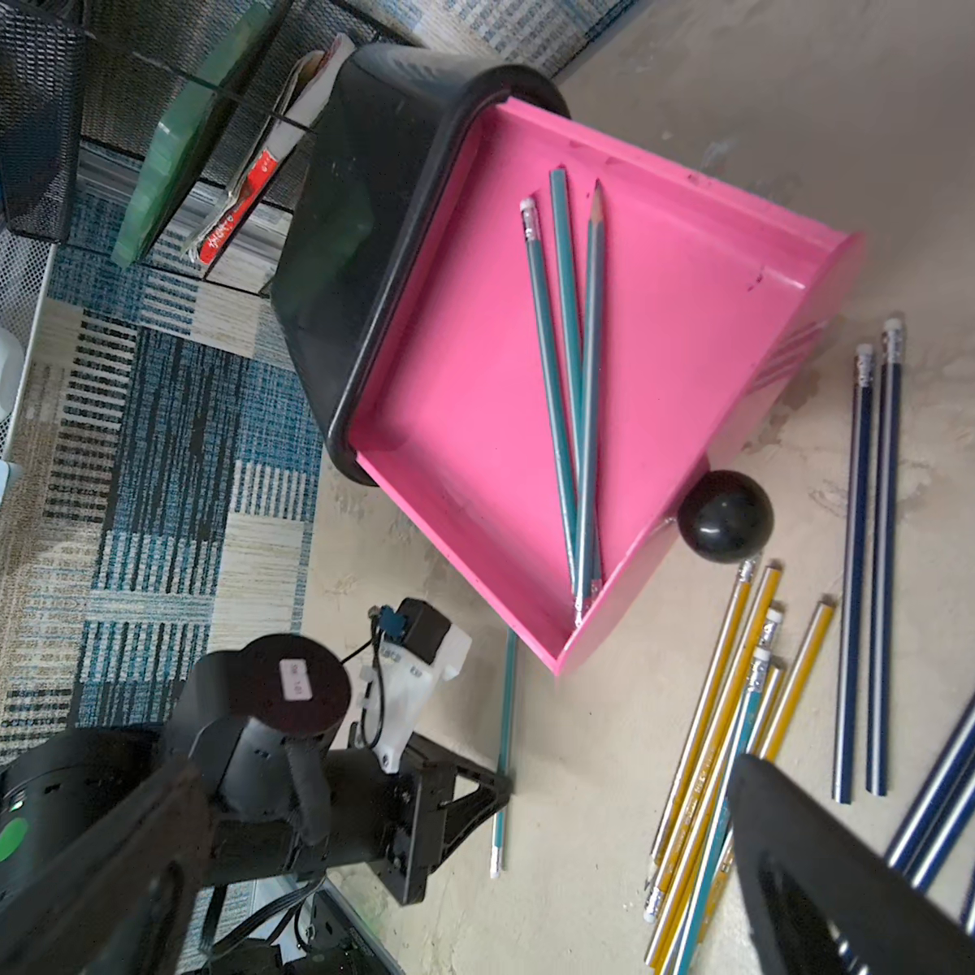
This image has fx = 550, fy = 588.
Question: Give me the fingertip distance to the pencil at 526,208.
1) 51.7cm 2) 23.7cm
Answer: 2) 23.7cm

Question: What distance along the pointing axis separates the jaws from the black knob?
1) 10.1cm 2) 7.0cm
Answer: 1) 10.1cm

Question: Left or right: which way must the jaws travel to line up with the black knob?
1) right 2) left
Answer: 1) right

